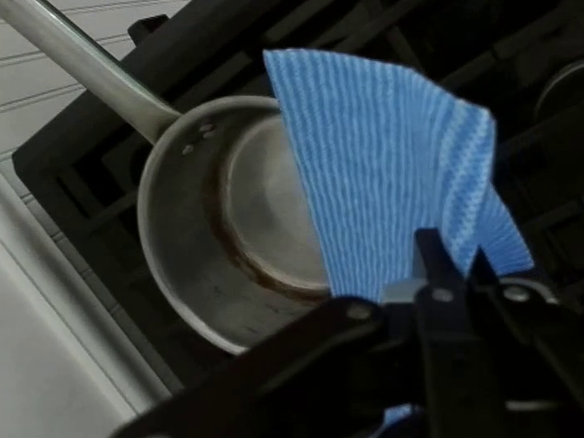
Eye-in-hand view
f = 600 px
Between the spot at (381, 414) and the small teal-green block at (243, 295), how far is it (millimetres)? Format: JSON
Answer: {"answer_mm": null}
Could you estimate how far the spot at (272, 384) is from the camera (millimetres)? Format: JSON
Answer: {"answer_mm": 99}
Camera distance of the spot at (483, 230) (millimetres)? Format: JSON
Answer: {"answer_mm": 156}
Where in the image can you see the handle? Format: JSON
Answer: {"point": [51, 33]}
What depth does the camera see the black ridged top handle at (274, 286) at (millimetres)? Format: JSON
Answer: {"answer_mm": null}
